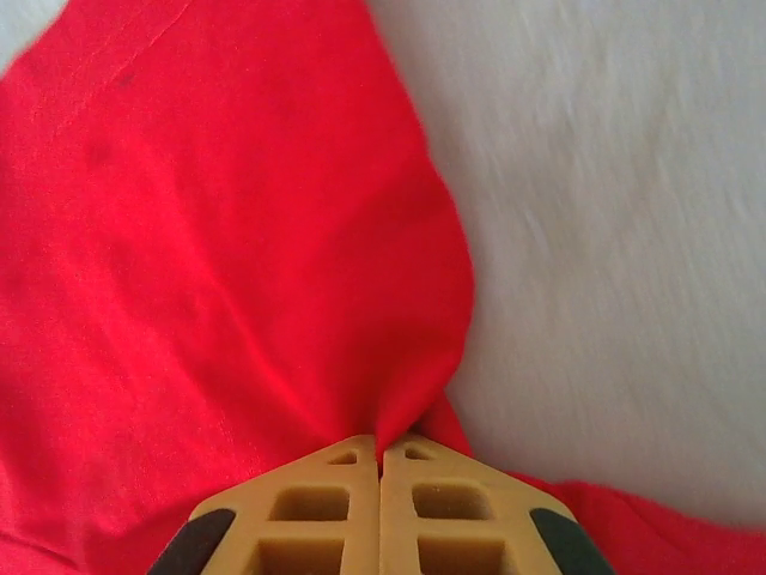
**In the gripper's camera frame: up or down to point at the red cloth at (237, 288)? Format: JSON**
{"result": "up"}

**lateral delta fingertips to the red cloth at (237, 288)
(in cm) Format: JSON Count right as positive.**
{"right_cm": -3.2}

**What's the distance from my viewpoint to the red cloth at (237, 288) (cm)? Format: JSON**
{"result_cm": 10.1}

